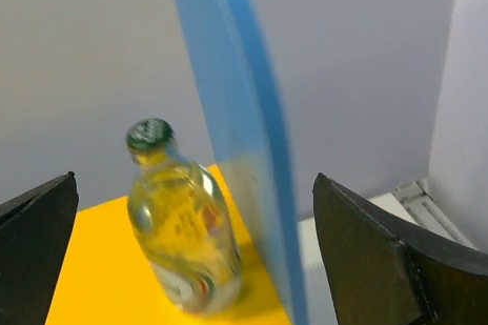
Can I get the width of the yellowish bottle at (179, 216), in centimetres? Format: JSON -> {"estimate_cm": 6.0}
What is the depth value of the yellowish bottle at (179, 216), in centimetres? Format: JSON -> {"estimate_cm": 25.5}
